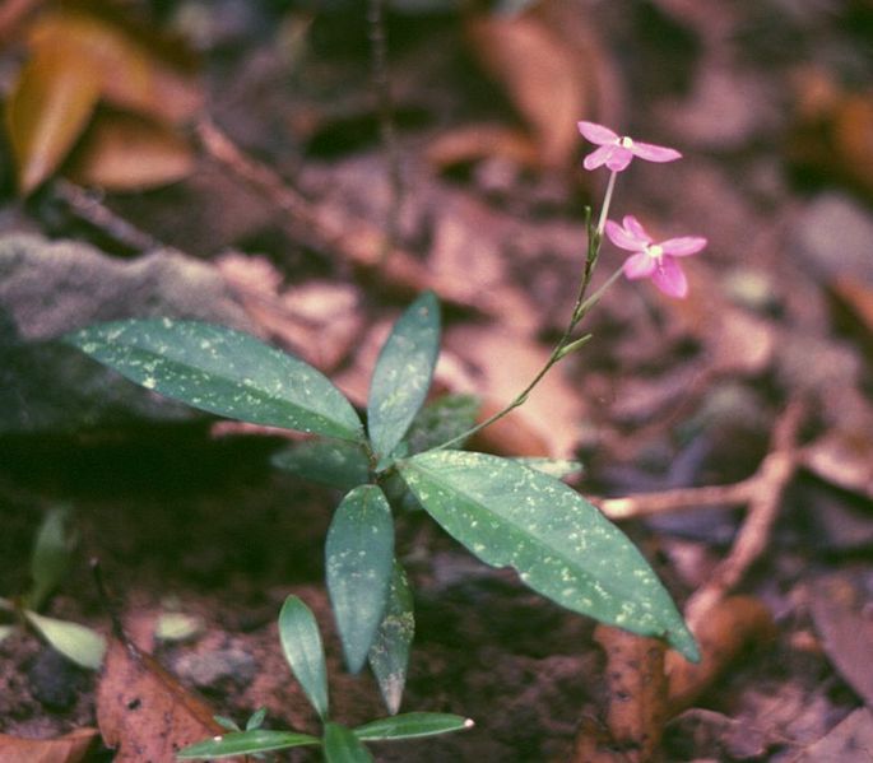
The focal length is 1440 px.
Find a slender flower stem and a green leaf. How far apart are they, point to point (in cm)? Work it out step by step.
Slender flower stem: pixel (569, 330), depth ≈ 26.1 cm
Green leaf: pixel (546, 540), depth ≈ 25.3 cm
Difference in the image plane ≈ 3.8 cm
Depth difference = 26.1 − 25.3 = 0.8 cm
Distance = √(difference in the image plane² + depth difference²) = √(3.8² + 0.8²) = 3.9 cm
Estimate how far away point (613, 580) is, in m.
0.248
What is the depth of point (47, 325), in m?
0.310
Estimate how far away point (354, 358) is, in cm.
36.9
